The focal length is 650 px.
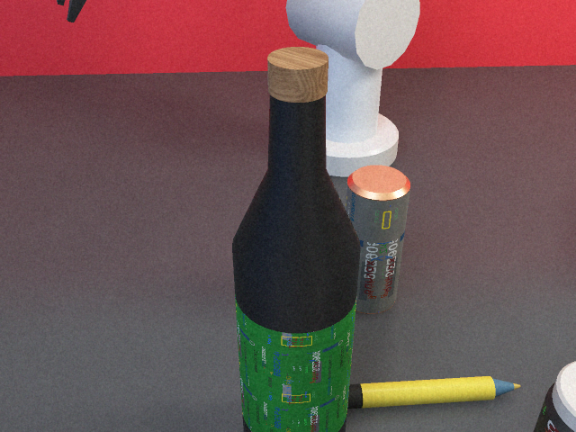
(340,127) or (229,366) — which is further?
(340,127)

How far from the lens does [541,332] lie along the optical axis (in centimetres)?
58.1

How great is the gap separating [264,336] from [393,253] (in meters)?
0.211

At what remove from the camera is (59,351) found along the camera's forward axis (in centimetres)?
56.2

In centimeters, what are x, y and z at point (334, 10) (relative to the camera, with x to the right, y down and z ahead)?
(5.0, -22.1, 69.5)

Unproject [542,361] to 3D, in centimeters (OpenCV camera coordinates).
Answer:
(21.8, 12.4, 55.3)

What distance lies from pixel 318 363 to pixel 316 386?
2.1cm

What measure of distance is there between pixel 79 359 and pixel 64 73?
2.115 ft

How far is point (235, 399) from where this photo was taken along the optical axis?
1.706 ft

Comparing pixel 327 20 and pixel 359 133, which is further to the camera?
pixel 359 133

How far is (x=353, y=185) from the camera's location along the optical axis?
53.5 centimetres

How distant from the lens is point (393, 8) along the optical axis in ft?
2.303

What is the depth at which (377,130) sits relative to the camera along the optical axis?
2.701ft

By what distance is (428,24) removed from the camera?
1042 millimetres

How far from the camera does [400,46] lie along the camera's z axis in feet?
2.420

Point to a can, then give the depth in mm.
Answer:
[378, 232], 541 mm

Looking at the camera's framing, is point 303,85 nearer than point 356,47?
Yes

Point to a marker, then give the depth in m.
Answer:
(427, 391), 0.505 m

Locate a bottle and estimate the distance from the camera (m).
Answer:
[295,265], 0.349 m

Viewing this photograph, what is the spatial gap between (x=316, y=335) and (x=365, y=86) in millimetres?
448
